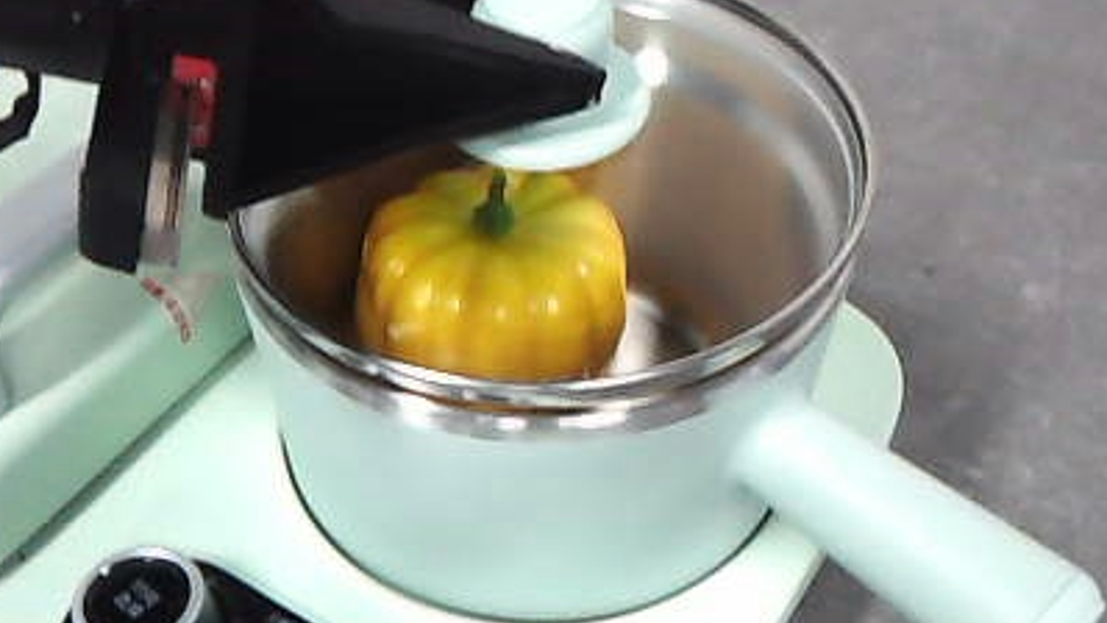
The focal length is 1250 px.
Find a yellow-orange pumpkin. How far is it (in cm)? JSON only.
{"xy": [493, 276], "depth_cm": 34.4}
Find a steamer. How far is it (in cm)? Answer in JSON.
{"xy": [549, 518], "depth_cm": 29.2}
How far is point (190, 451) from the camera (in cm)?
36.8
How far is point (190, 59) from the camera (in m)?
0.236
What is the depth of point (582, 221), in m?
0.358
